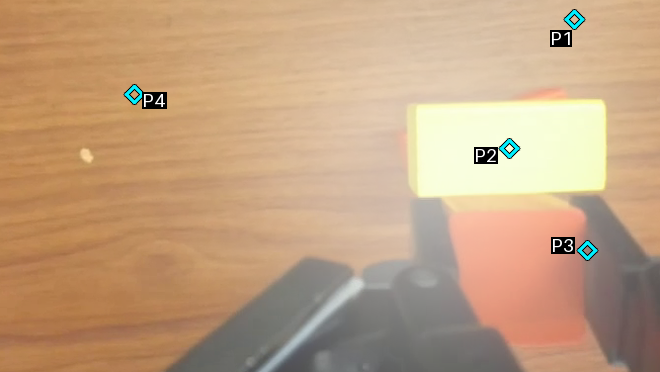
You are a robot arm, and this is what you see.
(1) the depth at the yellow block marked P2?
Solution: 18cm
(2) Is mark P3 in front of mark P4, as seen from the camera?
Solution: yes
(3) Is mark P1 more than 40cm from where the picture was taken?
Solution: no
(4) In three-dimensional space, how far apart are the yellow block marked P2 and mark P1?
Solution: 12cm
